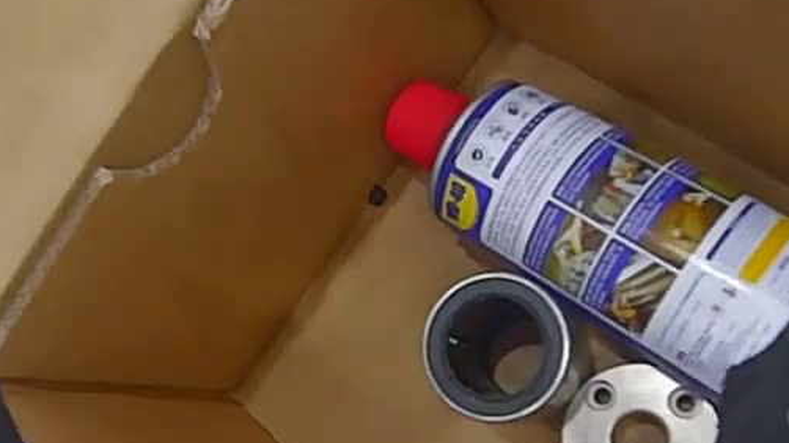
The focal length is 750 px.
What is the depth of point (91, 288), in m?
0.26
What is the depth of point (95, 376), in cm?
28.5
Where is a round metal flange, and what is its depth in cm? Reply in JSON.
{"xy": [632, 395], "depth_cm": 28.0}
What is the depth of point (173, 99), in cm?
23.4
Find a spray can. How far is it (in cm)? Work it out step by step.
Pixel: (695, 274)
Endpoints: (594, 317), (677, 160)
Size in the image = √((677 − 594)² + (317 − 160)²) = 178 px
True size ≈ 6.1 cm
Distance = focal length × true size ÷ size in the image = 750 × 6.1 ÷ 178 = 25.7 cm
